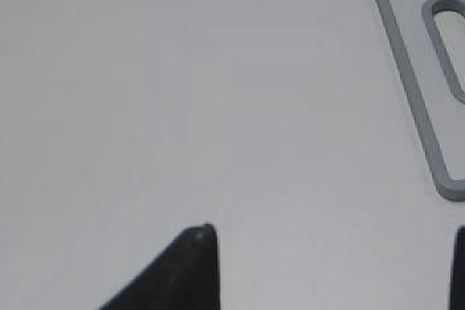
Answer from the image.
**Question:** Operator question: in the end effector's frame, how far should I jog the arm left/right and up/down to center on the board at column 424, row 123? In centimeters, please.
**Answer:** You'd move 6.2 centimeters right and 8.6 centimeters down.

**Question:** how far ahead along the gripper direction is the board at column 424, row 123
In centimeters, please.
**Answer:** 28.2 centimeters in the pointing direction.

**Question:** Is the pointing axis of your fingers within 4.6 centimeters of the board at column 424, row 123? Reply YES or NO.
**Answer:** NO

